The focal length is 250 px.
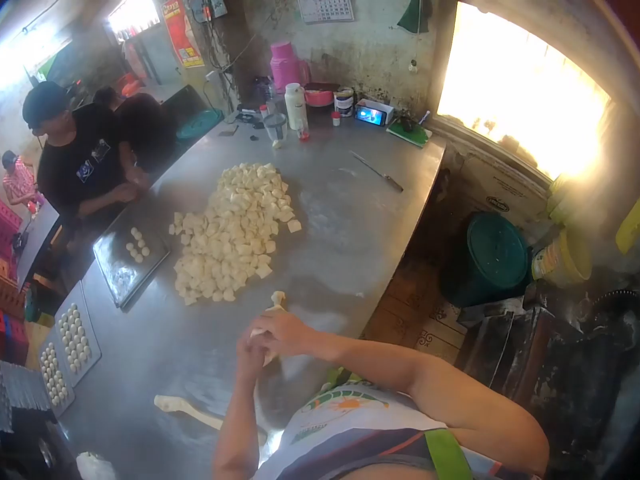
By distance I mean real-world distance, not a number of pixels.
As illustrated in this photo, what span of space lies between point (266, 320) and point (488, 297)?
4.396ft

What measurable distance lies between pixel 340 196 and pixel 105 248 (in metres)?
1.09

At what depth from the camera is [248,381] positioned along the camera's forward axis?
17.70 inches

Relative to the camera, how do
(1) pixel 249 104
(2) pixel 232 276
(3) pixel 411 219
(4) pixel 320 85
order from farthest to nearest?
(1) pixel 249 104, (4) pixel 320 85, (3) pixel 411 219, (2) pixel 232 276

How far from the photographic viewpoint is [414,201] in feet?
2.90

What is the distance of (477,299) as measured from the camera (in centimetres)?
124.1

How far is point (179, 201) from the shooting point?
934mm

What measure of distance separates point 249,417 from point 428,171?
1065 millimetres

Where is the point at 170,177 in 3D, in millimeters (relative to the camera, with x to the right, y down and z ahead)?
(-729, -312, 1015)

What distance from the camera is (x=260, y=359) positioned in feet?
1.56

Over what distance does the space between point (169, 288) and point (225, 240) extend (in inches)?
11.63

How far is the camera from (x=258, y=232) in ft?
2.66

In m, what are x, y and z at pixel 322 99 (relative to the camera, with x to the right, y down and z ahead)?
(0.019, -0.712, 1.104)

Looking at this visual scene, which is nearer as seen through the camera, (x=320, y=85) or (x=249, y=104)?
(x=320, y=85)

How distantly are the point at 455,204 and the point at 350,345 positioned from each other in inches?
44.17

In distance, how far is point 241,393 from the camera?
434 mm

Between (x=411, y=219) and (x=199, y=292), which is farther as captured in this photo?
(x=411, y=219)

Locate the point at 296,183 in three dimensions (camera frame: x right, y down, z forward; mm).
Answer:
(-91, -227, 957)

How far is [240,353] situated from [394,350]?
1.039 feet

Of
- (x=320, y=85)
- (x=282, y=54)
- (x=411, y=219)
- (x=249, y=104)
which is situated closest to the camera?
(x=411, y=219)

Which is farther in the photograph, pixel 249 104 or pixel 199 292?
pixel 249 104

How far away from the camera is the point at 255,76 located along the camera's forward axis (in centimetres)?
121.9

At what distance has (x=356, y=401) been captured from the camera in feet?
1.11
